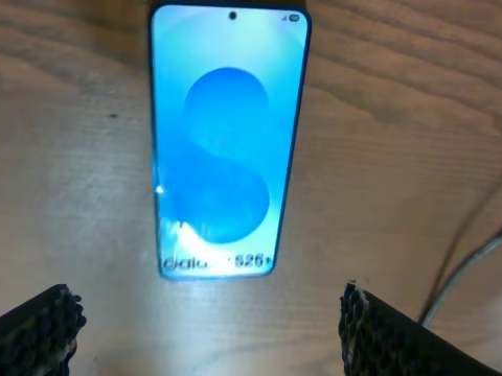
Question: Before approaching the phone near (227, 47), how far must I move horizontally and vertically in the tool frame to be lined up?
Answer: 7 mm right, 62 mm up.

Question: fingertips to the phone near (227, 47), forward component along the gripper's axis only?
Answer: 97 mm forward.

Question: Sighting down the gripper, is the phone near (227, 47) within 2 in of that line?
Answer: no

